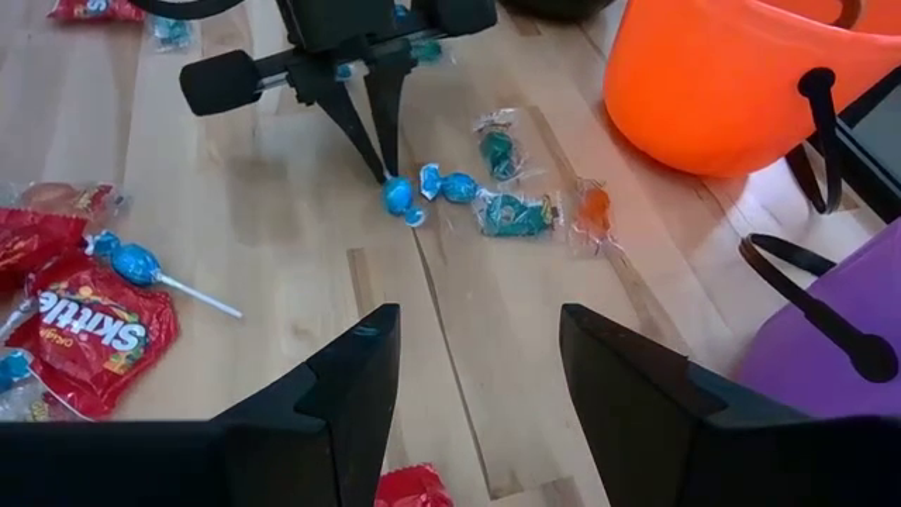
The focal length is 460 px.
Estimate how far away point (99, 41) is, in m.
0.364
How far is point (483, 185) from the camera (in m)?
0.325
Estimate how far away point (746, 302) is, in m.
0.296
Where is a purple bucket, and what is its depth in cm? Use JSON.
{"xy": [796, 368], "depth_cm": 19.9}
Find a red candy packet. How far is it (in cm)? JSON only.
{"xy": [99, 333], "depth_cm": 22.2}
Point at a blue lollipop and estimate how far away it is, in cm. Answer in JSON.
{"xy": [130, 258], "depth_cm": 24.4}
